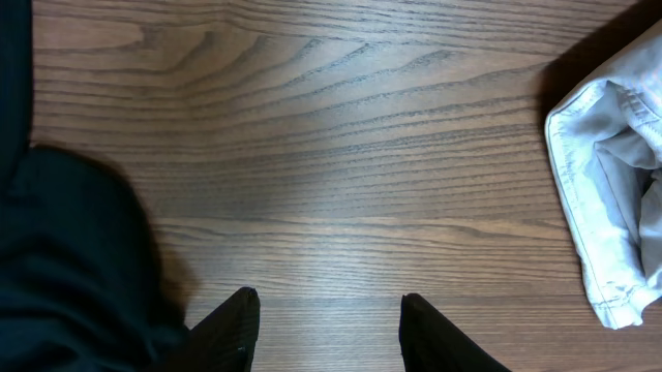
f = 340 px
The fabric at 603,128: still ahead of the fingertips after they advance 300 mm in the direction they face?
no

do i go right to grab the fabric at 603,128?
yes

